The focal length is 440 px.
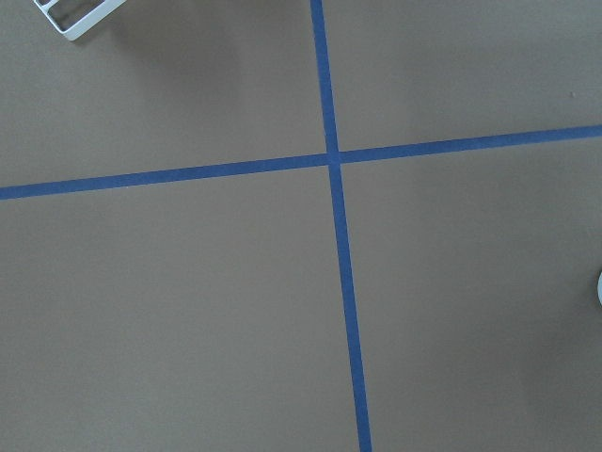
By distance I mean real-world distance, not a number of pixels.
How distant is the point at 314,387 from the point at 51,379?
0.217m

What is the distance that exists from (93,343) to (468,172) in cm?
34.2

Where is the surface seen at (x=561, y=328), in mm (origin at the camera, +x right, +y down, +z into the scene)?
(218, 83, 366)

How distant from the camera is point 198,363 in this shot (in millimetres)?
362

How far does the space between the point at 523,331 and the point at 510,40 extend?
24.4 centimetres

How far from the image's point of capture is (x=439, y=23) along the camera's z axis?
36.6 cm

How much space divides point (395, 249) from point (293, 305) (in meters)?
0.097

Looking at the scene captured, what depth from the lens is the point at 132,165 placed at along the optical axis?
36.2 centimetres

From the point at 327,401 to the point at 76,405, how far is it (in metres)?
0.207

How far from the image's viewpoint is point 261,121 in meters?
0.364

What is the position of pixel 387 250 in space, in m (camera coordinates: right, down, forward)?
(0.071, 0.018, 0.365)

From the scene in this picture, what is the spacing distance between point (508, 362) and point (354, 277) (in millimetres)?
147

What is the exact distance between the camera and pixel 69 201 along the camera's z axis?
36.1 centimetres

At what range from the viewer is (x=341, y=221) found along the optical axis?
0.364m

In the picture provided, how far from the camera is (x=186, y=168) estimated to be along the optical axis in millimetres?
363

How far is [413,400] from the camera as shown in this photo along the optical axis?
36.4cm

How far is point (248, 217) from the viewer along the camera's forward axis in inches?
14.29

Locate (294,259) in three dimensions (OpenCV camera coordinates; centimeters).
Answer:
(-0.6, 2.6, 36.3)
